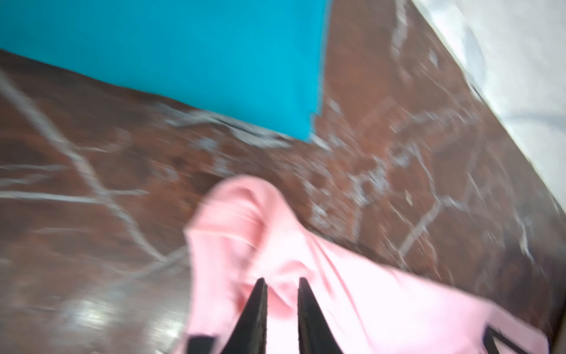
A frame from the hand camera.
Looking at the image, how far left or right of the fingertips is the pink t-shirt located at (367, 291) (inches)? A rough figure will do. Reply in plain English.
To be in line with the pink t-shirt located at (367, 291), the fingertips should slide 3 in right.

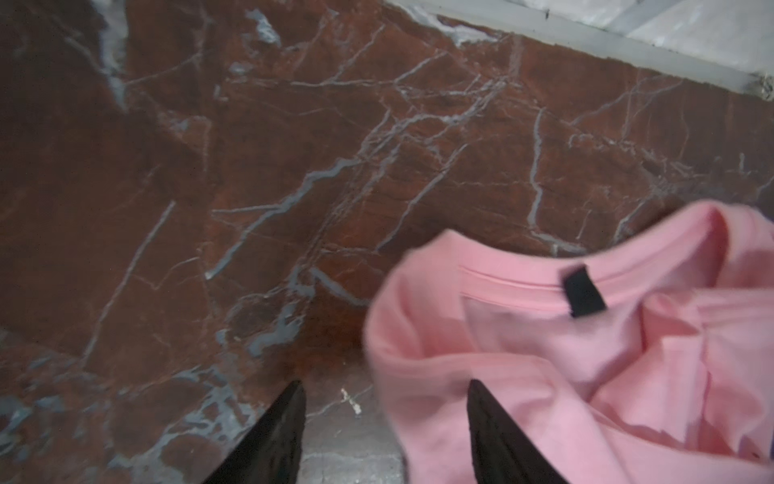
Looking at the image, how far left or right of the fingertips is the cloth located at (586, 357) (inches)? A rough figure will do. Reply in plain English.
To be in line with the cloth located at (586, 357), the fingertips should slide 4 in right.

